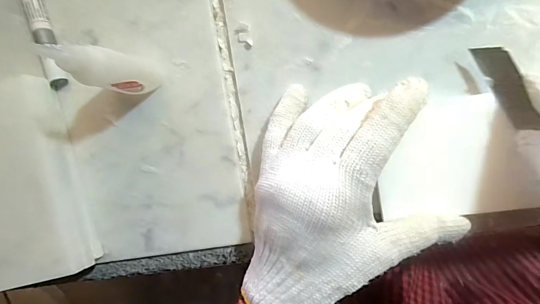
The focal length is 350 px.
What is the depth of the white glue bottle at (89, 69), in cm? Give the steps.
Edges: (36, 53), (162, 79)
Real span ≈ 8.3 cm
Span in pixels = sqrt((162 - 36)^2 + (79 - 53)^2) = 129 px
Distance = focal length * real span / span in pixels = 350 * 8.3 / 129 = 22.5 cm
